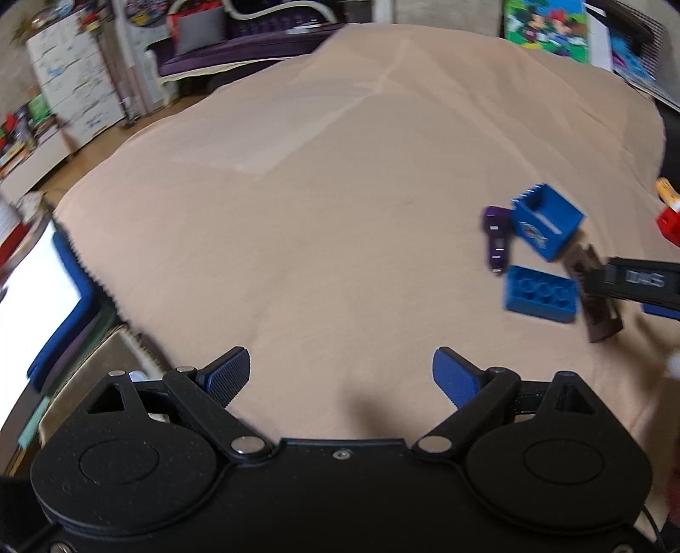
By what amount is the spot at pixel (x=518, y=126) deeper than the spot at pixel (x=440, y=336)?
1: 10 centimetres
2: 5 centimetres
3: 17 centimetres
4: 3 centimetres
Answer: 3
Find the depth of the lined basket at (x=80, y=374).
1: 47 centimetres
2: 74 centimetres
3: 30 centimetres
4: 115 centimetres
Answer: 3
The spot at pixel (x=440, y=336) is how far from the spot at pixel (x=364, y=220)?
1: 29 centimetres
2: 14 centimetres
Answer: 2
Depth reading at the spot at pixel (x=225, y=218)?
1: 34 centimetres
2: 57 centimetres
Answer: 1
